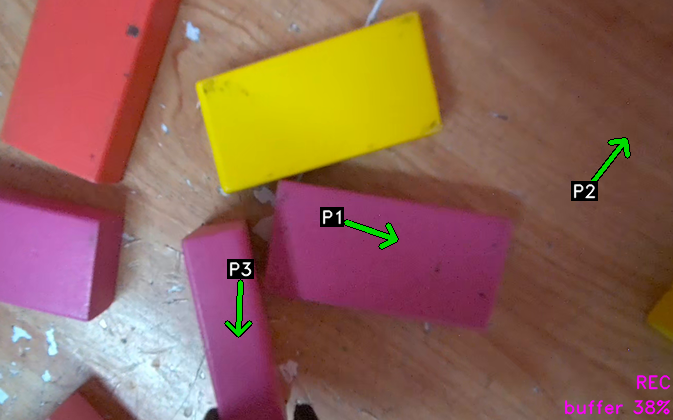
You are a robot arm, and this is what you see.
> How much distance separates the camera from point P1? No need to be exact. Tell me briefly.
It's roughly 10 cm from the lens.
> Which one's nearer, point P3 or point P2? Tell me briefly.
Should be point P3.
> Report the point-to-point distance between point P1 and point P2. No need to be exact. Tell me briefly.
approx 7 cm
